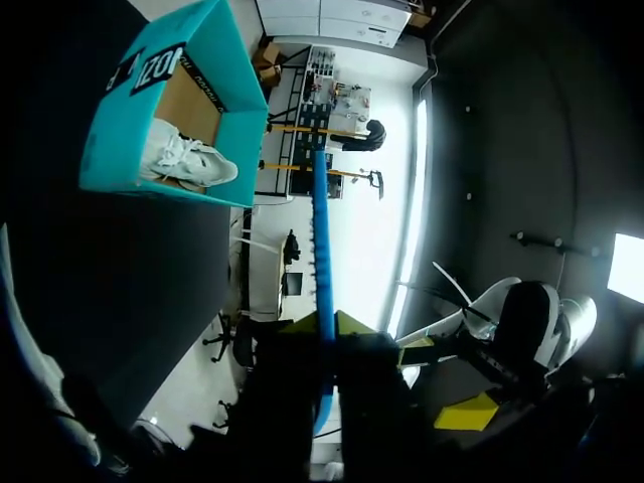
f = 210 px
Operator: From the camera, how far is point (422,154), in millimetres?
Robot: Approximately 2691 mm.
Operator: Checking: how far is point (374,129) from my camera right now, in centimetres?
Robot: Approximately 218.8 cm.
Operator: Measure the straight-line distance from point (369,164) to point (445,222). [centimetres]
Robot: Approximately 149.4 cm.
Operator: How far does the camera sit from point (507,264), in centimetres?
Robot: Approximately 191.6 cm.
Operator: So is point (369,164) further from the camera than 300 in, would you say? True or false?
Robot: False.
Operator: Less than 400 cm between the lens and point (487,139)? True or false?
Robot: True.
